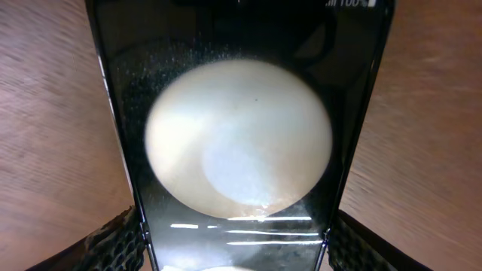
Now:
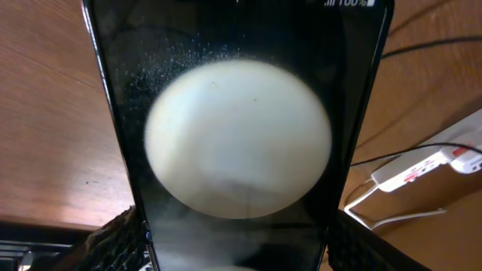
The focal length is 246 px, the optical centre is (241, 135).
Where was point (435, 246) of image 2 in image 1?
out of view
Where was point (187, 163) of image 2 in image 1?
moved
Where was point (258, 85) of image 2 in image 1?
moved
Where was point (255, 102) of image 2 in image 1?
moved
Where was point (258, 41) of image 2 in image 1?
moved
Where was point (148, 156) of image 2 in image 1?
moved
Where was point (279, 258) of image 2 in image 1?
moved
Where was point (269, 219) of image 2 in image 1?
moved
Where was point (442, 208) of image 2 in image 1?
out of view
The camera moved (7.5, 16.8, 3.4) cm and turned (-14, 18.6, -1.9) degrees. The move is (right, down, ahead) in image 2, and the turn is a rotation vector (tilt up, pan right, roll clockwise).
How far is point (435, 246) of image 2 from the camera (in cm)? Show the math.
In image 1: out of view, so can't triangulate
Depth by eye ≈ 64.7 cm
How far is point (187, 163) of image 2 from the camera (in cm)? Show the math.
In image 1: it moved, so can't triangulate
Depth by eye ≈ 7.6 cm
